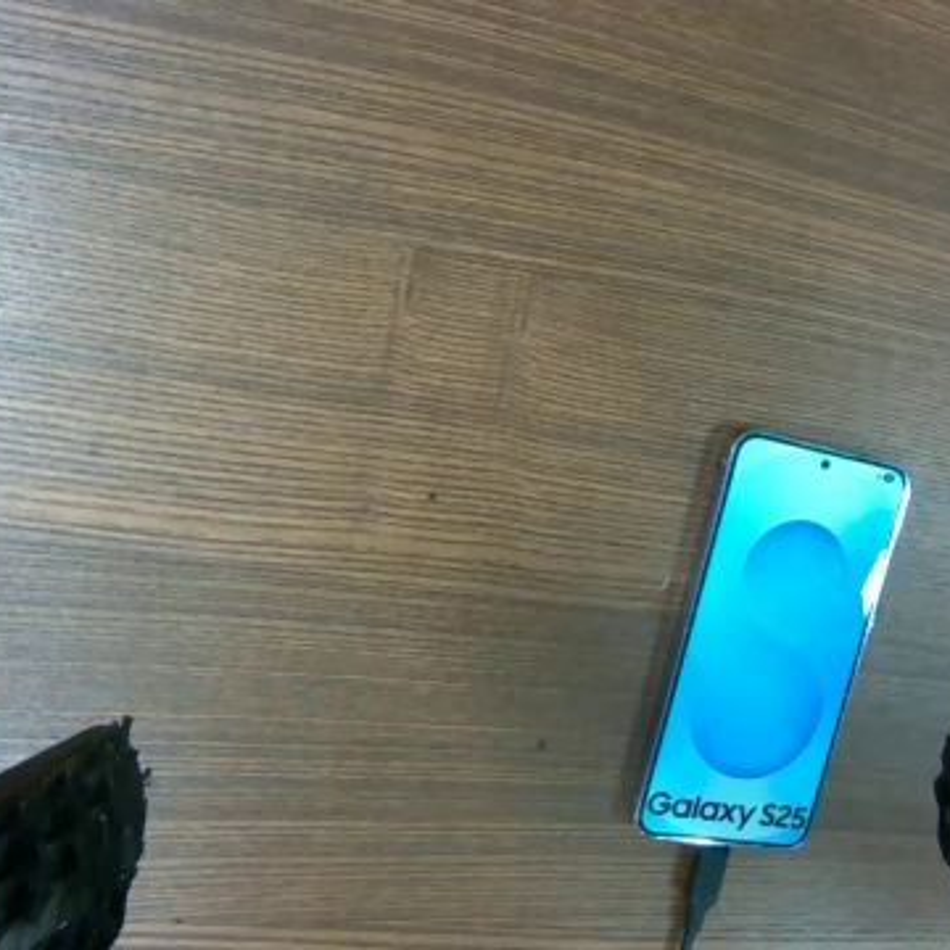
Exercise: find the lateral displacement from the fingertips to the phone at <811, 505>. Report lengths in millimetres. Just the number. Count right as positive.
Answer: 87
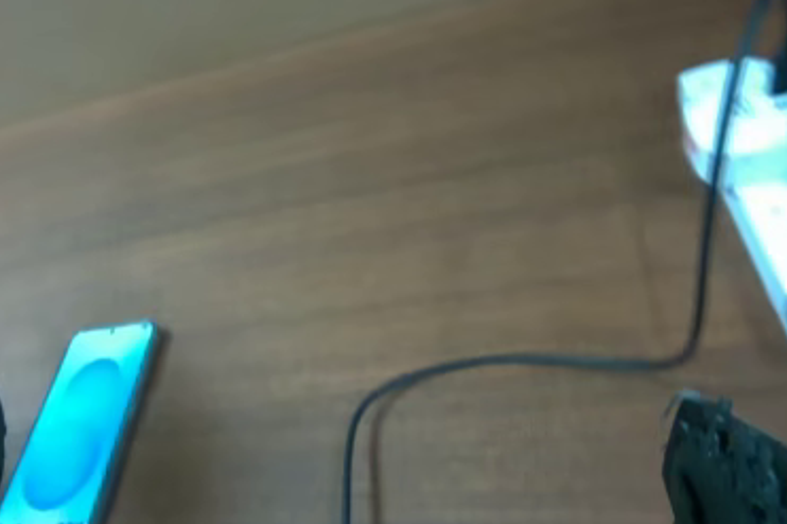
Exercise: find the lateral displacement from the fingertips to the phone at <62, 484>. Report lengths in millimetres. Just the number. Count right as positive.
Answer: -153
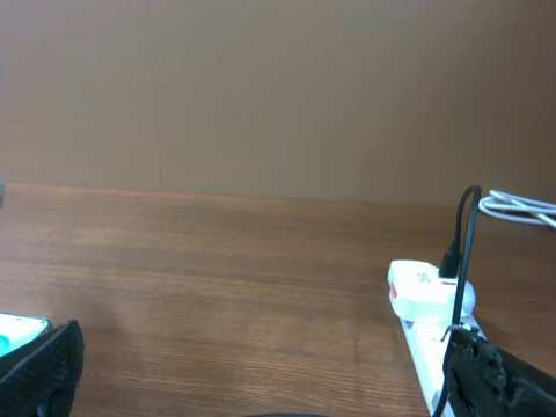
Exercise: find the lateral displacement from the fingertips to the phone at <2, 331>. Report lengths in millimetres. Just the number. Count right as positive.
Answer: -237
